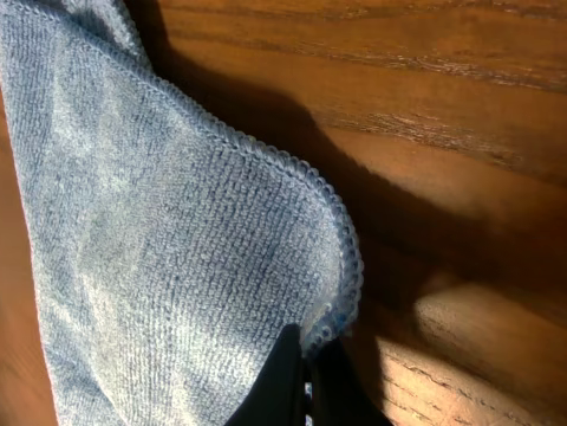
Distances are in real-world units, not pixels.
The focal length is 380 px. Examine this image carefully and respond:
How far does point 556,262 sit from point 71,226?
178 millimetres

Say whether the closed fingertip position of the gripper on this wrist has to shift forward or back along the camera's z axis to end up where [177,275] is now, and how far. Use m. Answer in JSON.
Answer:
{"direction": "forward", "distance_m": 0.031}

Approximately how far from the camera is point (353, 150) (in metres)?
0.090

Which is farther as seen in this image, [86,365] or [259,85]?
[86,365]

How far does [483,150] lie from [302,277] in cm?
5.3

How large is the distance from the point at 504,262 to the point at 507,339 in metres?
0.017

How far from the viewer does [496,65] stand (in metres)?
0.069

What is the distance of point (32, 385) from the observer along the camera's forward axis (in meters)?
0.294

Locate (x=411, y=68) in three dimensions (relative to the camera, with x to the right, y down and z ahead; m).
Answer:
(0.027, -0.030, 0.078)

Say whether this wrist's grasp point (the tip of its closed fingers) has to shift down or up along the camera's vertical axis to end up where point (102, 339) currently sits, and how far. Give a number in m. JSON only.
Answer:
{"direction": "down", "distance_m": 0.019}

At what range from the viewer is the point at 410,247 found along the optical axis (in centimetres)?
8.6

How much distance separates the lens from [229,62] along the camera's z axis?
10.9cm

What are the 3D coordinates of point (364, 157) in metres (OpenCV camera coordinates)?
(0.019, -0.013, 0.089)

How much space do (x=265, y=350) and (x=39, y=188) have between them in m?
0.135

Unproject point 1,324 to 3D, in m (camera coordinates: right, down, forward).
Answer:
(-0.222, 0.088, 0.311)

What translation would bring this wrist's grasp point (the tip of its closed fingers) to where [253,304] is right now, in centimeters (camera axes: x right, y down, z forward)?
(-1.3, -0.8, 1.6)

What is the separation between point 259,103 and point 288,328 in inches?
2.34

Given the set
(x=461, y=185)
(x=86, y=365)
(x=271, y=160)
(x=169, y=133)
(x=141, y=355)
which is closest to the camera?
(x=461, y=185)

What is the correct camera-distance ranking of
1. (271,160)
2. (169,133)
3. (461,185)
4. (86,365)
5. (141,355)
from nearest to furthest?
(461,185)
(271,160)
(169,133)
(141,355)
(86,365)

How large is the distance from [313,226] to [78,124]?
11.1 cm

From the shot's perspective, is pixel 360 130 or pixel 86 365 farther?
pixel 86 365

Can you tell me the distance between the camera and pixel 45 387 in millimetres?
275

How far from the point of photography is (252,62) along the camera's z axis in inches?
4.09

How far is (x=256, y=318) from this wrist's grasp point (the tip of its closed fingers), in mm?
20

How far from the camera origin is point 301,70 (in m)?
0.095

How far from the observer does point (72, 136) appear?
0.157 m

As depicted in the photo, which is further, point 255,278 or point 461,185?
point 255,278
